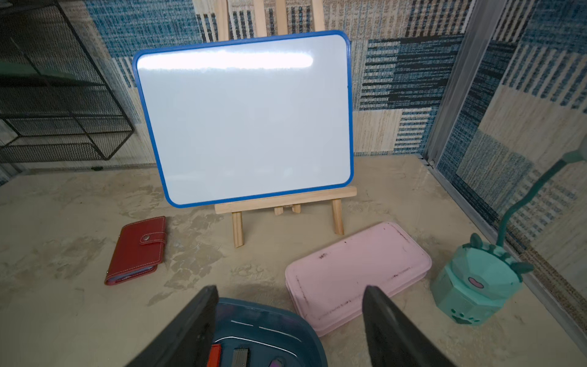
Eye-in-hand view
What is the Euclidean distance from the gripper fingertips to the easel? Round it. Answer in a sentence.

The distance separating the easel from the fingertips is 23 cm.

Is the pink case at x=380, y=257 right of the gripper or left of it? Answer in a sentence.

From the hand's current position, the pink case is to the right.

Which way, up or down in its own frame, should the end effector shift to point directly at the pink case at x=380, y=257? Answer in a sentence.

In the gripper's own frame, the vertical direction toward the pink case at x=380, y=257 is down.

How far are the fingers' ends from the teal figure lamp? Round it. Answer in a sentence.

The gap between the jaw tips and the teal figure lamp is about 25 cm.

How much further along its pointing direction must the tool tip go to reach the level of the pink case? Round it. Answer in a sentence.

In the pointing direction, the distance still to close between the jaws and the pink case is 16 cm.

